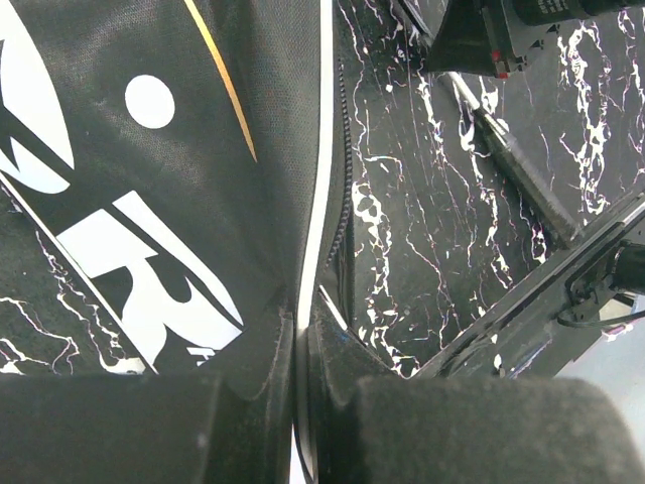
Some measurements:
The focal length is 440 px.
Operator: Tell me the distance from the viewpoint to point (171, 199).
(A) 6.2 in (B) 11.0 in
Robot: B
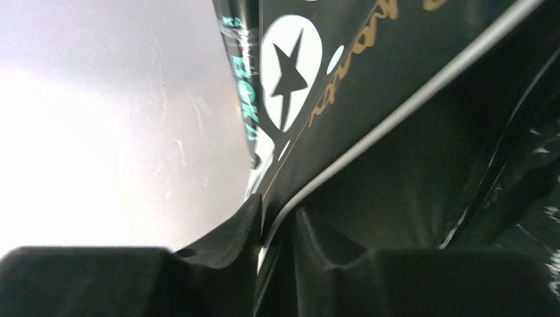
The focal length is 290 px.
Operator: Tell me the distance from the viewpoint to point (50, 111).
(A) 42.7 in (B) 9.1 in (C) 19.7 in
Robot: C
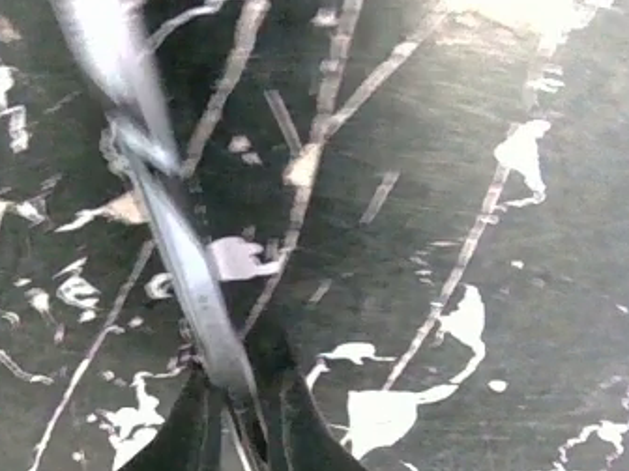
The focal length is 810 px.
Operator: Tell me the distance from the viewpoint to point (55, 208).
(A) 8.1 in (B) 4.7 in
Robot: B
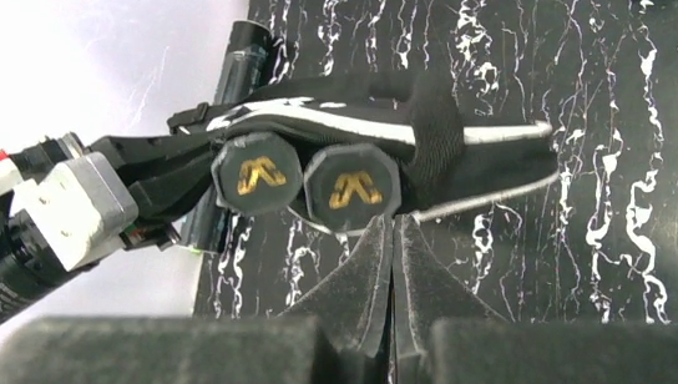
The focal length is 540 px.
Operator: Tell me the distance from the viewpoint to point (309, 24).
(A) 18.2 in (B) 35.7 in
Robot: B
